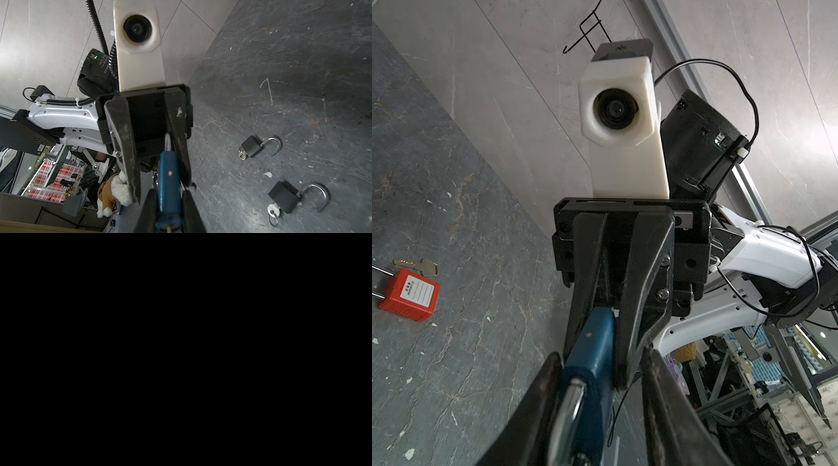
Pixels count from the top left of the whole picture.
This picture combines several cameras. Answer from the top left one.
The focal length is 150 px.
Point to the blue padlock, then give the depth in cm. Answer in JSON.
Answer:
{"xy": [168, 180], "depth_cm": 8.2}

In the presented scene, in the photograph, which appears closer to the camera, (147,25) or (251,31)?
(147,25)

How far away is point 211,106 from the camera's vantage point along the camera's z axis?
1.584ft

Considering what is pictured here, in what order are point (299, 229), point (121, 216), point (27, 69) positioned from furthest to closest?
point (121, 216), point (27, 69), point (299, 229)

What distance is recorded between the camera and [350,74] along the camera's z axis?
0.252 m

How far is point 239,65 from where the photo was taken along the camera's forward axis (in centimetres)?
45.0

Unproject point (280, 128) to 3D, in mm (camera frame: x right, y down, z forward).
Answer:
(170, 21, 300)

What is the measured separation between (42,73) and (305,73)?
2.791 feet

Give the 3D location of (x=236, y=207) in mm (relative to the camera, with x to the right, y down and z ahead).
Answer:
(94, 160, 310)

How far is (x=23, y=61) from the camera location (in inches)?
20.40

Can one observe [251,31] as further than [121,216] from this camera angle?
No

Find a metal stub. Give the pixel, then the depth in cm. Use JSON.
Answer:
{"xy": [168, 230], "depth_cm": 6.7}

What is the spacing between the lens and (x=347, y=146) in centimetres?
22.7

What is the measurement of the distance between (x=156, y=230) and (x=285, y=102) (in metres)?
0.323

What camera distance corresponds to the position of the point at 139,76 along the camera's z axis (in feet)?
0.451

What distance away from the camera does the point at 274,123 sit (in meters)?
0.312

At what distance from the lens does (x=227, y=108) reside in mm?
424

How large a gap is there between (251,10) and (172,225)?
60.3cm

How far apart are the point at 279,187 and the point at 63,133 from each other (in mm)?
465
